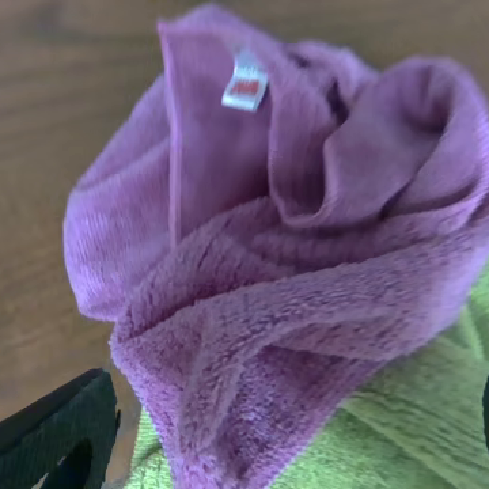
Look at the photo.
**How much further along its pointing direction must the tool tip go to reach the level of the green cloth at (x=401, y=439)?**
The forward offset of the green cloth at (x=401, y=439) from the gripper's fingertips along the approach axis is 4.6 centimetres.

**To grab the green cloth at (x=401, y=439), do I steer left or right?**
Aligning the TCP with the green cloth at (x=401, y=439) requires a shift to the right.

